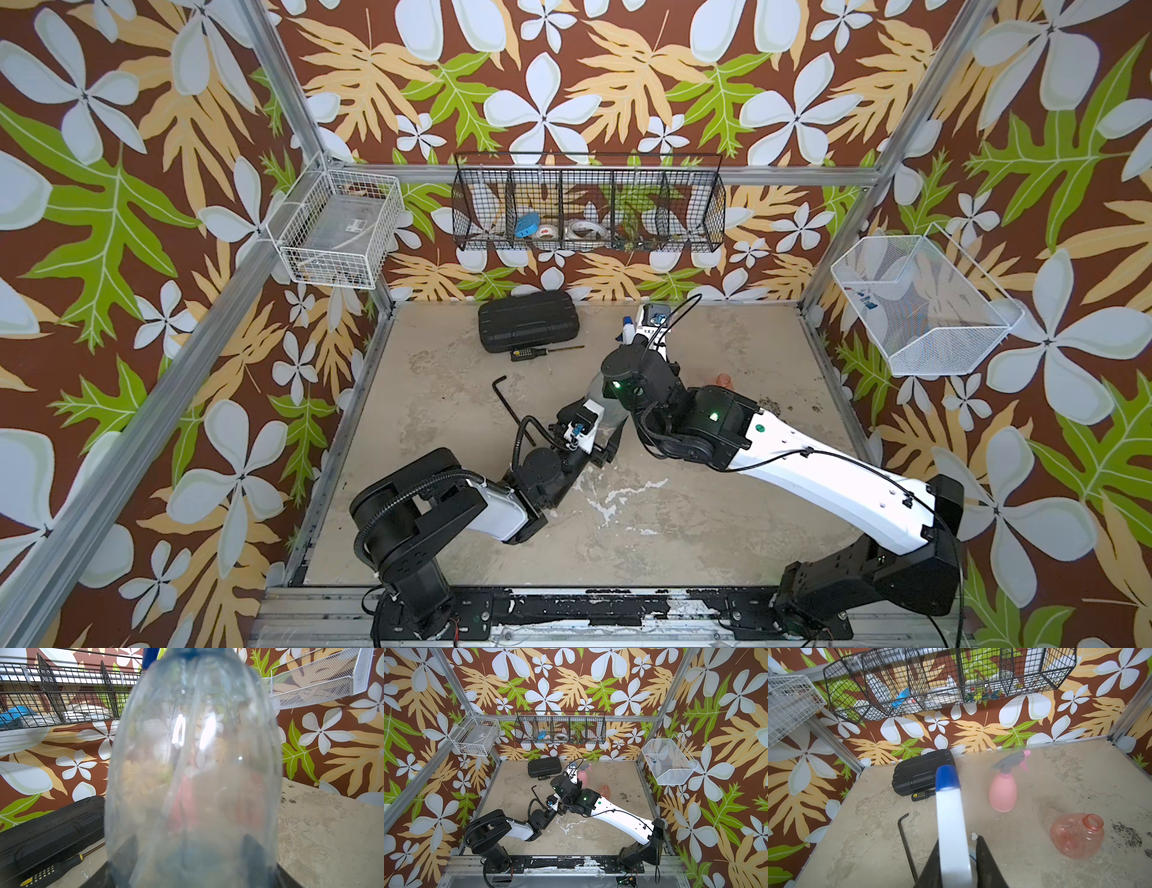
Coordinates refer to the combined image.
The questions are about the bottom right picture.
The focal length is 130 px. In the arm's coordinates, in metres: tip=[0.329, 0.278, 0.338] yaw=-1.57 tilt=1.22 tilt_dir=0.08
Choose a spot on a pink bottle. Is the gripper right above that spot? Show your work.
Pink bottle: pixel (1003, 793)
Going straight down, the gripper lands at: (960, 844)
Gap right in the picture ≈ 0.074 m
Gap up in the picture ≈ 0.180 m
Picture right, in the arm's axes = (cos(yaw), sin(yaw)) = (cos(-1.57), sin(-1.57)) = (0.001, -1.000)
Picture up, in the arm's axes = (-sin(yaw), cos(yaw)) = (1.000, 0.001)
Move = gap right × picture right + gap up × picture up = 0.074 × (0.001, -1.000) + 0.180 × (1.000, 0.001) = (0.180, -0.074) m
New position = tip + move = (0.329, 0.278) + (0.180, -0.074) = (0.509, 0.204) m
Length of the move = √(0.180² + (-0.074)²) = 0.195 m
Lined up (within 0.02 m)? 0.195 ≥ 0.02, so no
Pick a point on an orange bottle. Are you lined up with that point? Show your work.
Orange bottle: pixel (1075, 834)
Going straight down, the gripper lands at: (960, 844)
Gap right in the picture ≈ 0.206 m
Gap up in the picture ≈ 0.075 m
Picture right, in the arm's axes = (cos(yaw), sin(yaw)) = (cos(-1.57), sin(-1.57)) = (0.001, -1.000)
Picture up, in the arm's axes = (-sin(yaw), cos(yaw)) = (1.000, 0.001)
Move = gap right × picture right + gap up × picture up = 0.206 × (0.001, -1.000) + 0.075 × (1.000, 0.001) = (0.075, -0.206) m
New position = tip + move = (0.329, 0.278) + (0.075, -0.206) = (0.404, 0.072) m
Length of the move = √(0.075² + (-0.206)²) = 0.219 m
Lined up (within 0.02 m)? 0.219 ≥ 0.02, so no
